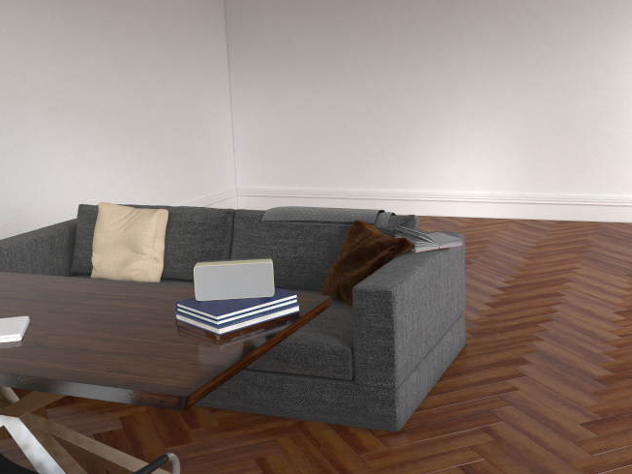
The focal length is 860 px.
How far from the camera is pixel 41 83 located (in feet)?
21.9

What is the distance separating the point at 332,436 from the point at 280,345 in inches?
18.7

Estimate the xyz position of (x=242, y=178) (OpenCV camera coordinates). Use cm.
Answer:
(-81, -65, 952)

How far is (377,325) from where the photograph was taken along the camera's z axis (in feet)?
12.2

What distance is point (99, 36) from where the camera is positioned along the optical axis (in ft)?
23.9

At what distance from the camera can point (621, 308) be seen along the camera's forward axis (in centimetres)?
538

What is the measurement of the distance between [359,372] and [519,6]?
207 inches

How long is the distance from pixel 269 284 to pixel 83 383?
30.9 inches

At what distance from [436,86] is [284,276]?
167 inches

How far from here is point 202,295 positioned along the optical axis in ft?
9.88

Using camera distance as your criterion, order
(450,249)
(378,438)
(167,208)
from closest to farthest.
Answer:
1. (378,438)
2. (450,249)
3. (167,208)

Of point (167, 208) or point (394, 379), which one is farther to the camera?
point (167, 208)

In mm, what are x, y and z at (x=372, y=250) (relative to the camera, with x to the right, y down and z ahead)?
(285, 66, 4338)

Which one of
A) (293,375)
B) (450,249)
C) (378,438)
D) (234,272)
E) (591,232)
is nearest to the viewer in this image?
(234,272)

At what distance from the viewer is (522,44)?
8.01 m

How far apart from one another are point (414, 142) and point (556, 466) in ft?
18.2

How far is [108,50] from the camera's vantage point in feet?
24.3

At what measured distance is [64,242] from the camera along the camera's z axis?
5376 mm

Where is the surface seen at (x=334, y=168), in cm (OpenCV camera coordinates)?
(20, -72, 905)

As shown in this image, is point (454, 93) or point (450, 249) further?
point (454, 93)

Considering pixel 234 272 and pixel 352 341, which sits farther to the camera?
pixel 352 341

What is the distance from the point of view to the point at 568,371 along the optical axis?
4367 millimetres

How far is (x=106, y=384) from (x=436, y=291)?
2.19 meters
